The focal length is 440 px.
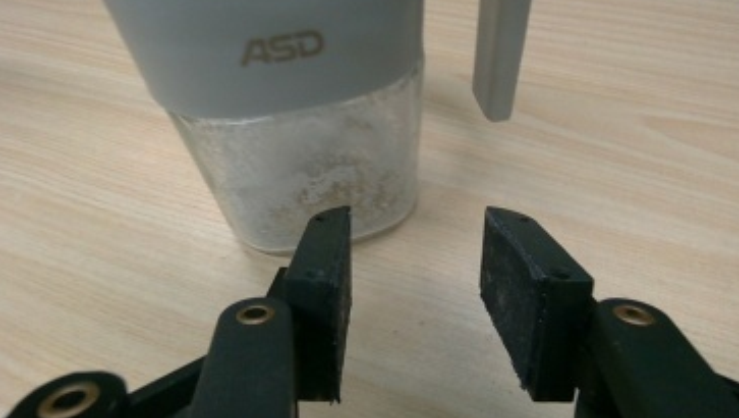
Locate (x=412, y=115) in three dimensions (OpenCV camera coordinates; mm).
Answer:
(13, -28, 131)

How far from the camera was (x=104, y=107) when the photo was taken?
21.6 centimetres

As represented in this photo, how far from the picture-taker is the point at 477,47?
155 mm

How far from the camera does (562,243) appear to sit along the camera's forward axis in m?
0.161

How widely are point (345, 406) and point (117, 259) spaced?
0.332 ft

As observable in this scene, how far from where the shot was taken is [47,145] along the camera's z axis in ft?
0.665

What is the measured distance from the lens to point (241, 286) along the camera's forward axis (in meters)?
0.157

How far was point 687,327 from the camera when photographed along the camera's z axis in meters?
0.140

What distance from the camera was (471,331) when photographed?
0.144 metres

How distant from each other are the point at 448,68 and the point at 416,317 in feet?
0.429

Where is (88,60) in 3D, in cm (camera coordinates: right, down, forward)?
(-14.9, -7.9, 23.8)

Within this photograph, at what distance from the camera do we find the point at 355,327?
146mm

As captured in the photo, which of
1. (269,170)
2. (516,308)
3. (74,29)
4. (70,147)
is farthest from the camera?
(74,29)

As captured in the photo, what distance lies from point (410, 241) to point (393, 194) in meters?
0.022

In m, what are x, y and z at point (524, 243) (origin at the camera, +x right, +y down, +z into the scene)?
(0.029, 0.007, 0.083)

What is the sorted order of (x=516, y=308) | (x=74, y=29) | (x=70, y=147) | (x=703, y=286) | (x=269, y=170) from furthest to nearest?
(x=74, y=29), (x=70, y=147), (x=703, y=286), (x=269, y=170), (x=516, y=308)

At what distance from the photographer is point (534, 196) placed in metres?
0.173

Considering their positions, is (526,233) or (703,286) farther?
(703,286)

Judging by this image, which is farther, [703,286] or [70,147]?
[70,147]

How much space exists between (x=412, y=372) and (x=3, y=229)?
0.168 metres

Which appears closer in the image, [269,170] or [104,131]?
[269,170]
